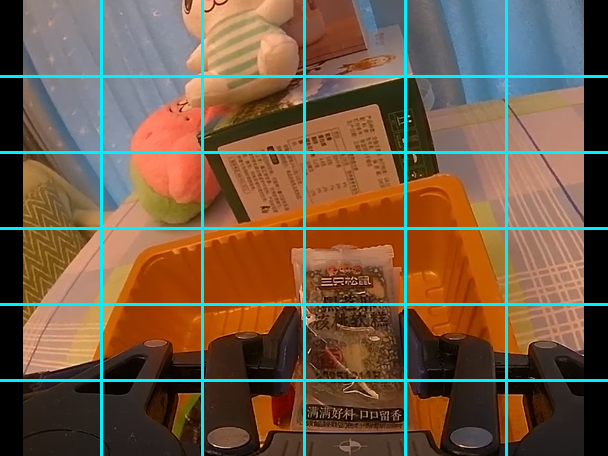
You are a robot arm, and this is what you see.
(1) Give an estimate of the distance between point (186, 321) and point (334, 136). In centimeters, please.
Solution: 20.6 centimetres.
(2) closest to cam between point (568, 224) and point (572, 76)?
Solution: Point (568, 224).
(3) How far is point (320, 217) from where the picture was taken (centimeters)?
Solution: 29.5 centimetres.
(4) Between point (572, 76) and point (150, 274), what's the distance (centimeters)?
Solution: 62.2 centimetres.
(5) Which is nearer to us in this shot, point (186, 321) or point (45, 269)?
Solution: Point (186, 321).
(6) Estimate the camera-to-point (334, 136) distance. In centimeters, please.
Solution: 34.5 centimetres.
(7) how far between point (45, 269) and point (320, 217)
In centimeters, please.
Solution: 108.6 centimetres.
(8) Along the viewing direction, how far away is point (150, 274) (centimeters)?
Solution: 33.7 centimetres.
